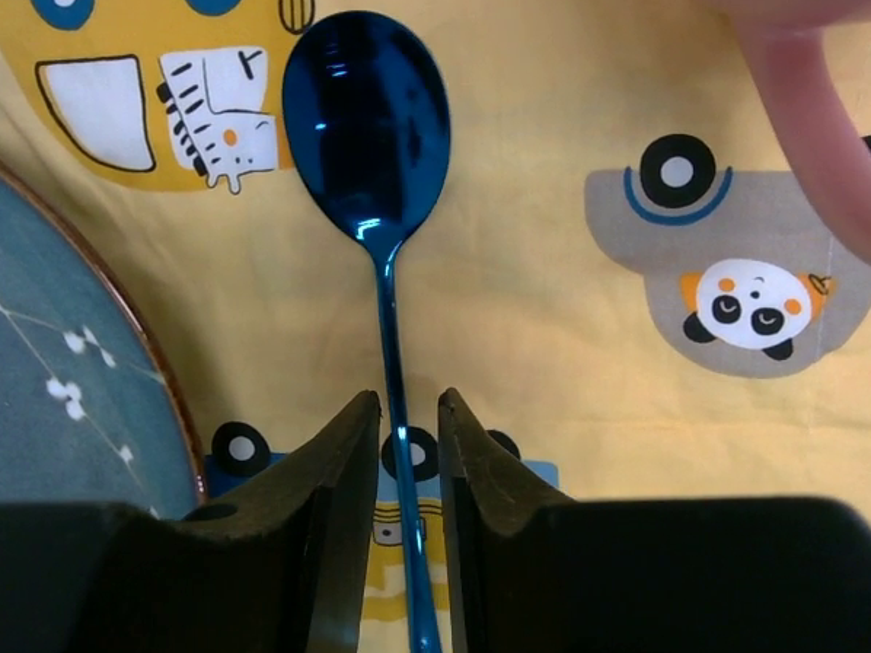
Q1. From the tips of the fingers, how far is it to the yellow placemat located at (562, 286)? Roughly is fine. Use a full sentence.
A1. Distance from the claw tips to the yellow placemat located at (562, 286) is estimated at 5 centimeters.

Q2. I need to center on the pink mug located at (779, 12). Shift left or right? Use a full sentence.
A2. Relative to the gripper, the pink mug located at (779, 12) is on the right.

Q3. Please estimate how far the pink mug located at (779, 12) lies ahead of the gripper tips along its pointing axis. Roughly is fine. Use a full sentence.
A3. Counting only the direction the gripper points, the pink mug located at (779, 12) is ahead of the jaw tips by 3 centimeters.

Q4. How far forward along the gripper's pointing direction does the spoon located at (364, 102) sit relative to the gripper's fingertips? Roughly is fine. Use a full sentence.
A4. Depth-wise, along the approach, the spoon located at (364, 102) lies in front of the fingers by 4 centimeters.

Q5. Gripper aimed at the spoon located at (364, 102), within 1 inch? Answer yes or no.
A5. No.

